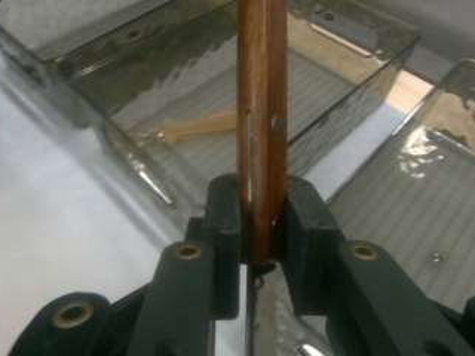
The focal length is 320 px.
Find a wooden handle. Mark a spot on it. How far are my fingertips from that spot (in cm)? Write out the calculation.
Where the fingertips would meet: at (255, 197), depth ≈ 11.2 cm
Wooden handle: at (261, 111), depth ≈ 8.5 cm
Forward = object depth − fingertip depth = 8.5 − 11.2 = -2.7 cm
Right of the fingertips ≈ 0.0 cm
Down from the fingertips ≈ -2.4 cm
Distance = √(forward² + right² + down²) = √((-2.7)² + 0.0² + (-2.4)²) = 3.6 cm
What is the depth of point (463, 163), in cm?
29.5
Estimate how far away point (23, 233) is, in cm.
24.6
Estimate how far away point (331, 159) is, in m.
0.294
